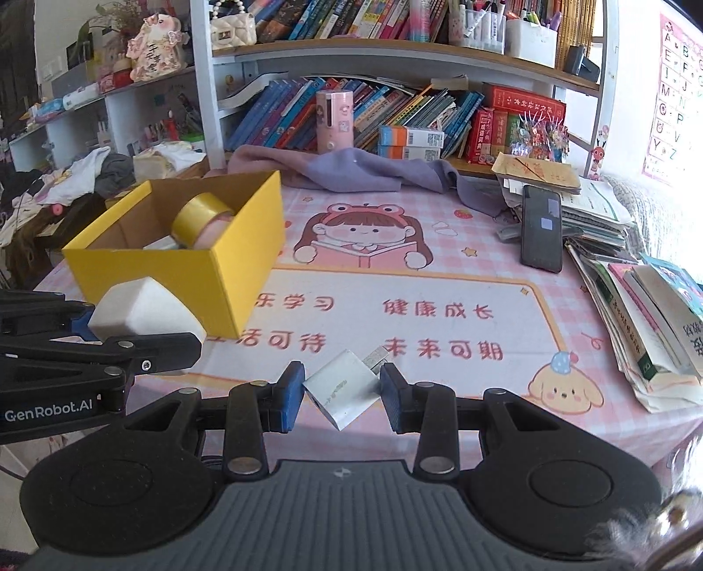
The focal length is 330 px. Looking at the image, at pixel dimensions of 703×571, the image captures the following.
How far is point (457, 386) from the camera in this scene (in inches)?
12.01

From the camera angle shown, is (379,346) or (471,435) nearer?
(471,435)

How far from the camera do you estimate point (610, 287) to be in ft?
1.189

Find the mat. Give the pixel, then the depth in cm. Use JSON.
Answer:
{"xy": [440, 272], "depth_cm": 44.9}

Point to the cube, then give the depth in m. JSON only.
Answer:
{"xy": [141, 312], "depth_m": 0.134}

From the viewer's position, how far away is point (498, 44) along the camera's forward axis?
47.7 cm

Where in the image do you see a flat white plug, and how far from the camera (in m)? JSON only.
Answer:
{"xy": [345, 389], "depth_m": 0.132}

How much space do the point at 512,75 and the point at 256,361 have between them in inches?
39.09

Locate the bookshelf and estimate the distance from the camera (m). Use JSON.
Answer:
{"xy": [396, 53], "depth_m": 0.616}

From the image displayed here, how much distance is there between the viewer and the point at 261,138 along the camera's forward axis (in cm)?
78.1

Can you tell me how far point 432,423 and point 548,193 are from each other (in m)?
0.588

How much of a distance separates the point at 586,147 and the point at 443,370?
0.714 m

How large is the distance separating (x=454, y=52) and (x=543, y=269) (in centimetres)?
48.7

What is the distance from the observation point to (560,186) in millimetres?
483

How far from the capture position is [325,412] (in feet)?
0.426

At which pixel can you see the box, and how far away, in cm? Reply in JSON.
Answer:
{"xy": [185, 264], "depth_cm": 28.9}

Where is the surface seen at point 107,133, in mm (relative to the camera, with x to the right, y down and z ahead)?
(-800, -549, 816)

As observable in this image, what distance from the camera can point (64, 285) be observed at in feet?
1.441

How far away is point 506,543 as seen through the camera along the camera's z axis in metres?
0.035

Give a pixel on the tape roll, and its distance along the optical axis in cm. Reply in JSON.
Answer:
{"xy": [198, 218], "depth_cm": 39.5}

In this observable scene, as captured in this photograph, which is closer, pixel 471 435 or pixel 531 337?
pixel 471 435

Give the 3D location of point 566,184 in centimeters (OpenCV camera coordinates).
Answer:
(42.4, -20.4, 48.5)

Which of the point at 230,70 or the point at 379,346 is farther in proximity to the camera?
the point at 230,70
